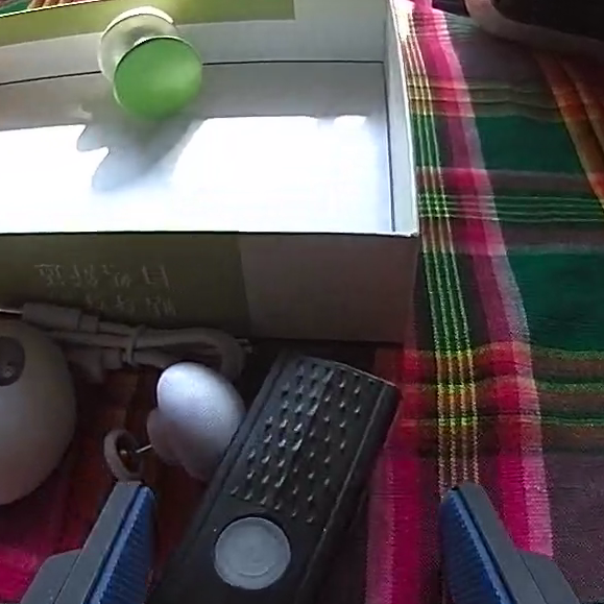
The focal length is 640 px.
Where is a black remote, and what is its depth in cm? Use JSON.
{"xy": [231, 598], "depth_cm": 10.0}
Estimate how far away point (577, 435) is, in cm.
13.8
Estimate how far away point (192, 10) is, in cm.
23.1
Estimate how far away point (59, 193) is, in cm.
20.3
